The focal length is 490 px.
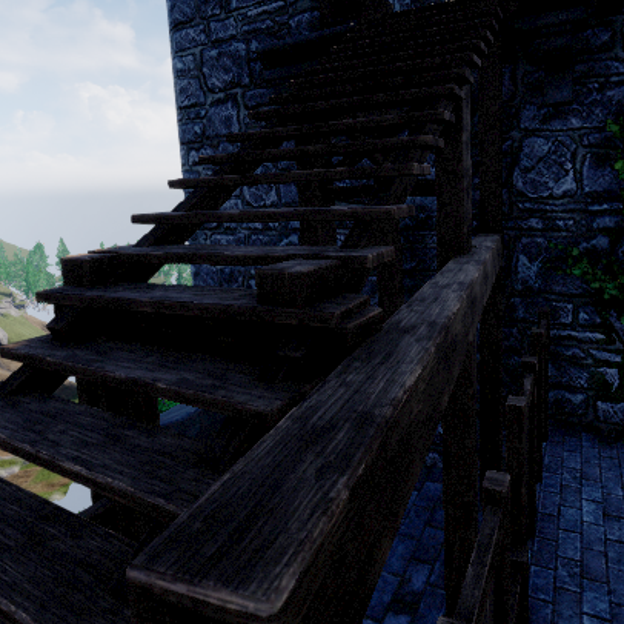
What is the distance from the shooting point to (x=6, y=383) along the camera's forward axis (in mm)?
2597

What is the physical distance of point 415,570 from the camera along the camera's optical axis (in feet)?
19.1

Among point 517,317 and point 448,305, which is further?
point 517,317

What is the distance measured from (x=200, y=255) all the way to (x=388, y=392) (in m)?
1.45

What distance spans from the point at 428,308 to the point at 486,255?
1943mm

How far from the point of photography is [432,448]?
7.77m

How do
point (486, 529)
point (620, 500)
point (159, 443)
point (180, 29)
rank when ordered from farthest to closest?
point (180, 29) > point (620, 500) > point (486, 529) > point (159, 443)

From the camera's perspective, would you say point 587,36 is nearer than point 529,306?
Yes

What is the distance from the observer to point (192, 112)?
9007 mm

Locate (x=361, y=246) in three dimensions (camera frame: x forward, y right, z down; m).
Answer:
(2.36, 0.25, -0.32)

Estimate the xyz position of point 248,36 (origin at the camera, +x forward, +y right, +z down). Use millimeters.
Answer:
(7926, -1060, -4631)

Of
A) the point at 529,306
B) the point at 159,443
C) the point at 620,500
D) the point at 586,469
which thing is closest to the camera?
the point at 159,443

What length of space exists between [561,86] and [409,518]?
577cm

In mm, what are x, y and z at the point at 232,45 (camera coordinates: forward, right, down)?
(8145, -1346, -4580)

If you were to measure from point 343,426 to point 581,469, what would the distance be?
546 cm

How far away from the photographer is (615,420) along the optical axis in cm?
614

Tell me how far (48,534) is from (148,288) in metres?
1.20

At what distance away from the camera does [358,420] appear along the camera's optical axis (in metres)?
1.34

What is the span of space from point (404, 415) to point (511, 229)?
5.53 m

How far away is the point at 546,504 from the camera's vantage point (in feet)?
16.7

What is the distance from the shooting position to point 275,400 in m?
1.79

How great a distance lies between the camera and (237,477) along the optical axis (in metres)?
1.12

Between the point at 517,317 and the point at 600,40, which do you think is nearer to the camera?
the point at 600,40
